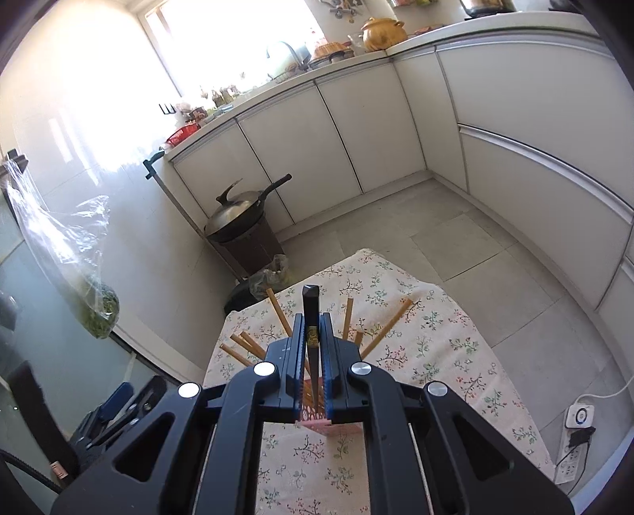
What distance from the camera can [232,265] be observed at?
112.7 cm

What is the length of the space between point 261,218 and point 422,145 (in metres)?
0.91

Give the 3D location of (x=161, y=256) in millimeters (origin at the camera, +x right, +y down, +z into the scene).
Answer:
(-557, -21, 778)

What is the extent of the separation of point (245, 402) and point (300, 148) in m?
1.17

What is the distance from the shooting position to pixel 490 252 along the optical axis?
72.9 centimetres

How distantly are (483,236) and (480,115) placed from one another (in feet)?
1.54

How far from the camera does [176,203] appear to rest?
2.595ft

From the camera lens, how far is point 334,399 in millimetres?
68

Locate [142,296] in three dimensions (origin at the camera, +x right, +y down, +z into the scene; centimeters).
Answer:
(-53.0, 10.6, 62.3)

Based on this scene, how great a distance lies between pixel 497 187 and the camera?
25.73 inches

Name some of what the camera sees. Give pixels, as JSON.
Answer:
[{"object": "power strip", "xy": [569, 467]}, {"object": "pale countertop", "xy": [487, 23]}]

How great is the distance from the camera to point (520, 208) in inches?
22.47

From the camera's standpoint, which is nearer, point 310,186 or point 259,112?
point 259,112

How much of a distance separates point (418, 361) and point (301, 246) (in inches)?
38.85

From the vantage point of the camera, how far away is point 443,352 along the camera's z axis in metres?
0.35

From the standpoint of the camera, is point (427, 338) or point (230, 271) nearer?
point (427, 338)

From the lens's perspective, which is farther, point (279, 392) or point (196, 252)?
point (196, 252)

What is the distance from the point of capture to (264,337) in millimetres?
543
